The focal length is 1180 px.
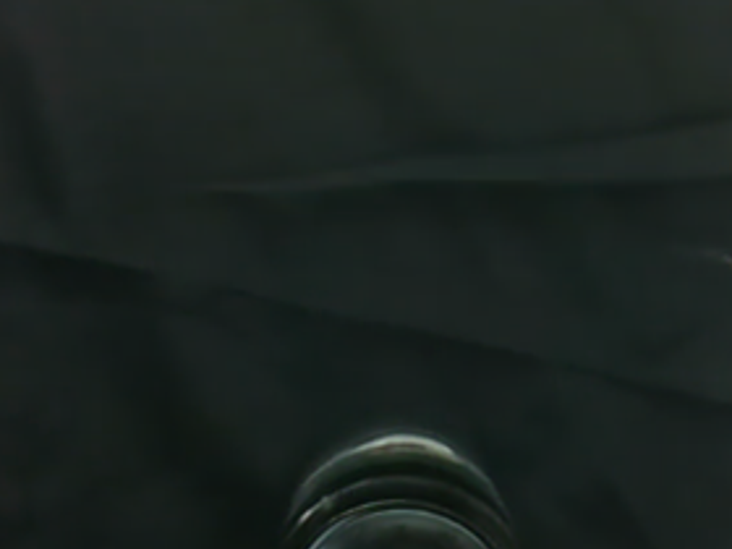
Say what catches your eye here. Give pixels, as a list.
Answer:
- black lid (401, 516)

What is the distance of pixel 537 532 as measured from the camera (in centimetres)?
37.7

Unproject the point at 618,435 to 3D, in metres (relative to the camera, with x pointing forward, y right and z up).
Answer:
(0.376, 0.081, -0.052)

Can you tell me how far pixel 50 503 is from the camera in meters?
0.377

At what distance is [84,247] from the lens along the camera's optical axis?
1.232ft

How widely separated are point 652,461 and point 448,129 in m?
0.125

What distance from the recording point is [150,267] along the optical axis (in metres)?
0.375

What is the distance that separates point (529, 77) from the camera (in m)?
0.373

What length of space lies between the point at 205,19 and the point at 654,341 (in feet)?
0.575

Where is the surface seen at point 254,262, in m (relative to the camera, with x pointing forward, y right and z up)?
(0.375, -0.035, 0.004)

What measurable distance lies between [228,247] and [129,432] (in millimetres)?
66

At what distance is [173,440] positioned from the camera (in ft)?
1.235

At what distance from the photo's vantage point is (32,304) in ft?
1.233

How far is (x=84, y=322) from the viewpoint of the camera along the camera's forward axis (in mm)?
376

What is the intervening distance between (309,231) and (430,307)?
4.5 centimetres
